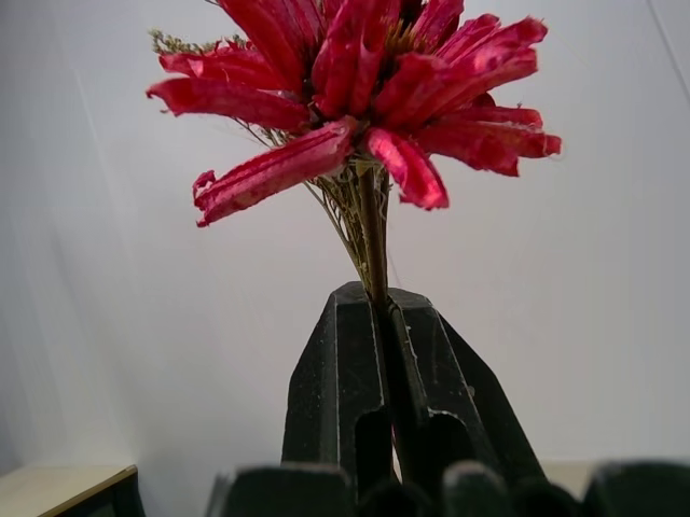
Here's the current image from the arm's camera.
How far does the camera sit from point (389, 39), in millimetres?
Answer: 79 mm
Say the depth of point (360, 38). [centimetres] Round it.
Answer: 7 cm
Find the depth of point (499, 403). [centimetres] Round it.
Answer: 6 cm
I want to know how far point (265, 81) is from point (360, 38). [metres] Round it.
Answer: 0.02 m
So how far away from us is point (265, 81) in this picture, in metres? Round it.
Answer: 0.08 m
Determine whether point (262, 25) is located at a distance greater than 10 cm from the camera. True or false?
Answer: false
